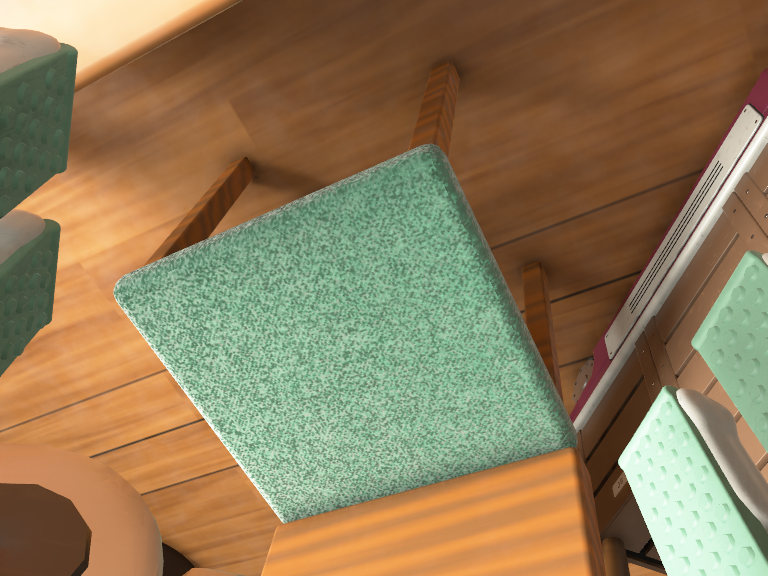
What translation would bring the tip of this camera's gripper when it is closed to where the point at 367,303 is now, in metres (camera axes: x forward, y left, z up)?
(0.703, 0.020, -0.018)

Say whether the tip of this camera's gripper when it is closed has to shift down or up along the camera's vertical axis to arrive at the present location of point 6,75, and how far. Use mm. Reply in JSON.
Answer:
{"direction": "up", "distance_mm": 26}

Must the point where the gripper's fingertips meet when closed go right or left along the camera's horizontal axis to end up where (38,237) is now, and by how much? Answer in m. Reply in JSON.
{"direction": "left", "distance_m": 0.056}

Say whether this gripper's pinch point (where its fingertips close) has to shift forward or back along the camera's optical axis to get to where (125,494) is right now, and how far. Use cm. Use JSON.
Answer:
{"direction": "back", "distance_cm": 8.7}

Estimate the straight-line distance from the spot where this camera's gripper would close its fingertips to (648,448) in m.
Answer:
0.059

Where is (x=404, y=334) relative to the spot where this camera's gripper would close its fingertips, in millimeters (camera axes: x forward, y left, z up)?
(718, -23, -55)

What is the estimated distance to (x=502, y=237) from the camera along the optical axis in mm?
1264

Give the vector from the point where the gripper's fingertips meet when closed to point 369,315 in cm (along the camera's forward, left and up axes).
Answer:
(71.1, 1.7, -3.2)

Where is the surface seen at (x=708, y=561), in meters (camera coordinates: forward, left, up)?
(0.114, -0.050, -0.043)

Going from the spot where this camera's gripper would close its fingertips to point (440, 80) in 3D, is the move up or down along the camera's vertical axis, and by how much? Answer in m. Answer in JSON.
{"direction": "up", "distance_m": 0.292}

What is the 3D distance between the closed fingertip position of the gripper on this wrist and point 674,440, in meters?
0.059

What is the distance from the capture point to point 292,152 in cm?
123.3

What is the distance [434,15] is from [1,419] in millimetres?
1296

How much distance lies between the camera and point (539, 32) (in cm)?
108.8

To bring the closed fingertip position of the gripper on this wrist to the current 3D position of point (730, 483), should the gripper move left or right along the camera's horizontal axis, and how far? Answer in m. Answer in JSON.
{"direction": "right", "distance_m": 0.055}

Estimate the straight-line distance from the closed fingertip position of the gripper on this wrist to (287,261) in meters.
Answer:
0.697

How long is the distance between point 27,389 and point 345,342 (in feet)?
3.415

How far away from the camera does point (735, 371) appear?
0.120m

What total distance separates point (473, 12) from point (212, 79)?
1.409 feet

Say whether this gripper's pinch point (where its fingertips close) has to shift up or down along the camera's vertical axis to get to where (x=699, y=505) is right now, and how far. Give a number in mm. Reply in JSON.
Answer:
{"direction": "down", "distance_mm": 36}
